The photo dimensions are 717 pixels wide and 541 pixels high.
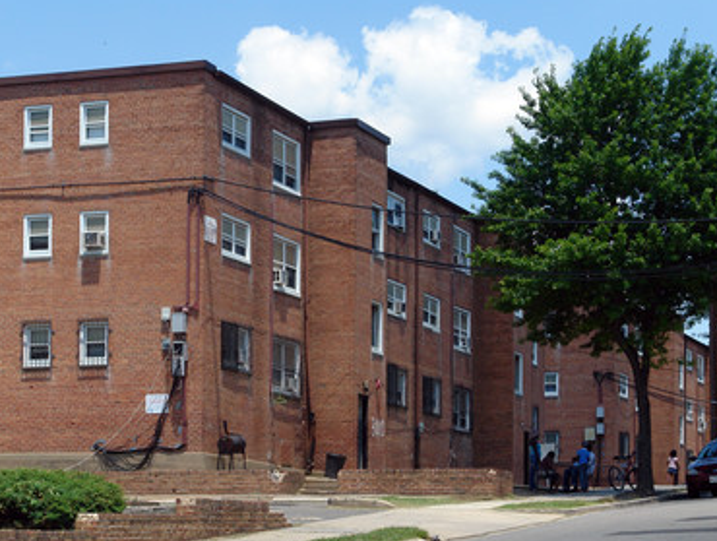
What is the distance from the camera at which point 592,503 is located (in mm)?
34844

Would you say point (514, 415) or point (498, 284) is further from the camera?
point (514, 415)

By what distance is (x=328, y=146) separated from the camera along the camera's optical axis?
45.6m

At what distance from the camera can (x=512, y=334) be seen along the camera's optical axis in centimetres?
5931

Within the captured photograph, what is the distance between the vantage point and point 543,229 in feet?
141

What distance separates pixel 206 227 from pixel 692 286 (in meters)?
14.2

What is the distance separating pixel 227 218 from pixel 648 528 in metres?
20.4

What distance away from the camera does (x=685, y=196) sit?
40350 millimetres

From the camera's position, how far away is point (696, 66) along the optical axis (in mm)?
41400

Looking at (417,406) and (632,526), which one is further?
(417,406)

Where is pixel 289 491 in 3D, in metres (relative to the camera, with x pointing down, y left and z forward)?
(5.86, 1.82, 37.78)

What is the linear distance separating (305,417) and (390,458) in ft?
16.0

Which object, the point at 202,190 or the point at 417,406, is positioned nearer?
the point at 202,190

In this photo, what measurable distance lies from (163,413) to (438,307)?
17.6 m

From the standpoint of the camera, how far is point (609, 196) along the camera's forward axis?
41688 mm

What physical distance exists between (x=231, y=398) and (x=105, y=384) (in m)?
3.56

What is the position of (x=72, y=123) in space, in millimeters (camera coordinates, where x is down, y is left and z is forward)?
(-4226, 8196, 40758)

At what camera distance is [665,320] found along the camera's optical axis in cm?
4308

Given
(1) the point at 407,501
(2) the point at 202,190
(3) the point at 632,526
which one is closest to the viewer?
(3) the point at 632,526

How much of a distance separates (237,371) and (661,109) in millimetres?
14144

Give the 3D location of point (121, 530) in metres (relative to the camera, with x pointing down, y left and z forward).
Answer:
(3.61, 3.30, 19.69)

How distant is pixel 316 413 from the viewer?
44.9 m

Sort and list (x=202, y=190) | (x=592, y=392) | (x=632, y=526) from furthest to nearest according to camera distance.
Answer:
(x=592, y=392) → (x=202, y=190) → (x=632, y=526)
